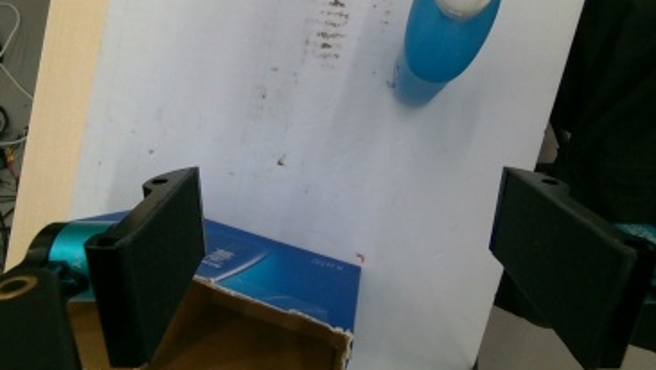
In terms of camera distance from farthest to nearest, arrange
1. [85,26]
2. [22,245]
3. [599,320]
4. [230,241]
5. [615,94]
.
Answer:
[22,245] > [85,26] > [615,94] > [230,241] > [599,320]

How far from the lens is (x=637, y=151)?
0.397 m

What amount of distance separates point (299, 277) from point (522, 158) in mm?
257

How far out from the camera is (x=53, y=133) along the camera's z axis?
480mm

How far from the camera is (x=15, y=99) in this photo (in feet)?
3.903

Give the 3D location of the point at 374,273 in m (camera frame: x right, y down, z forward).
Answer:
(0.051, 0.097, 0.430)

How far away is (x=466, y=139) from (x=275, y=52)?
8.80 inches

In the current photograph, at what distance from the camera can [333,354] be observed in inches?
16.15

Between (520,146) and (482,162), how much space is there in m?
0.040

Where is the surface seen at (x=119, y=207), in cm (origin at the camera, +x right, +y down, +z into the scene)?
(-25.0, 2.7, 45.8)

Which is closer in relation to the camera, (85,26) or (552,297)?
(552,297)

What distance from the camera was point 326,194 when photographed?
43.0cm

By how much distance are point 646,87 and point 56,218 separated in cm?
68.3

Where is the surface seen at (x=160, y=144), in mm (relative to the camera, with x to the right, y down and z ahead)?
(-195, -47, 446)

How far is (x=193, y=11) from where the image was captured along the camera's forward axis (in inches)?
16.97

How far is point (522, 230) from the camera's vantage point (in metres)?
0.095

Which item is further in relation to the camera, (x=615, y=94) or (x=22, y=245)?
(x=22, y=245)

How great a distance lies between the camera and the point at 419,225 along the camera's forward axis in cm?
42.2

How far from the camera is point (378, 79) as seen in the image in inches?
16.31

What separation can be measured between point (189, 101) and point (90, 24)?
165 millimetres

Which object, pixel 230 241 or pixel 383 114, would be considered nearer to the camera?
pixel 230 241

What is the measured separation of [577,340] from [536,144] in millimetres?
373

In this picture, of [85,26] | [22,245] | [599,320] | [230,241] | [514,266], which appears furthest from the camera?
[22,245]
